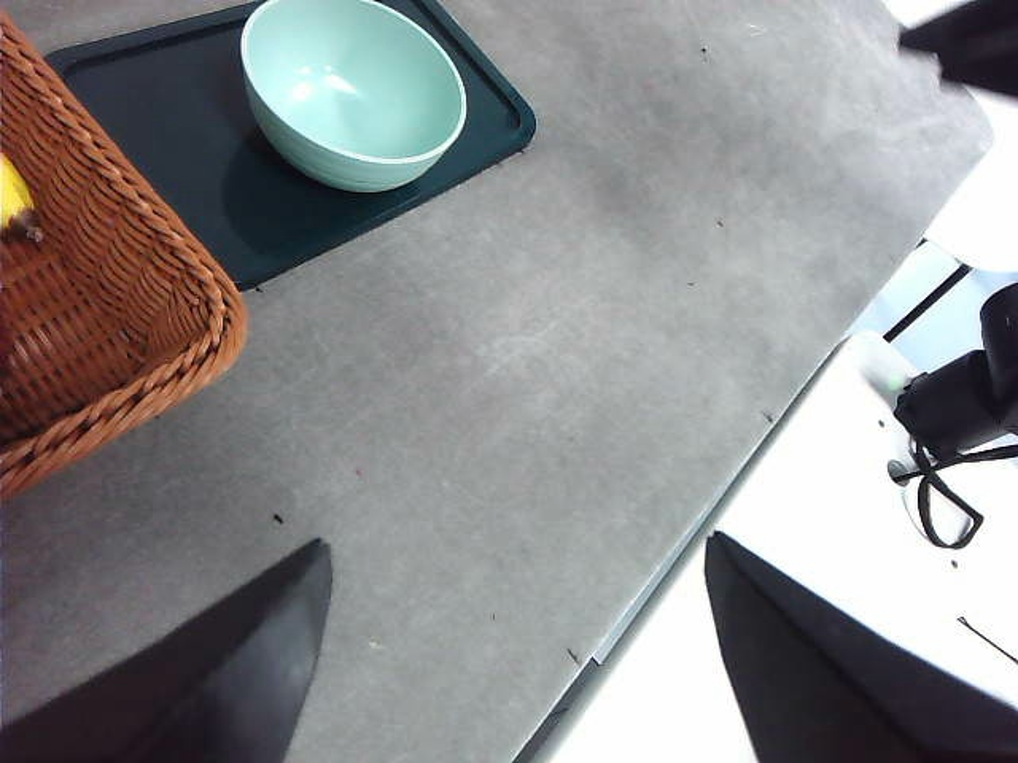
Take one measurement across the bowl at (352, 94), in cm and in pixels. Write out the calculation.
Actual size ~ 12.2 cm
Opposite edges: (247, 96), (466, 96)
Size in the image = 466 - 247 = 219 px
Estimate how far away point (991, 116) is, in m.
0.846
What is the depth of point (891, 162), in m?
0.701
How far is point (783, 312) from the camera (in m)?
0.541
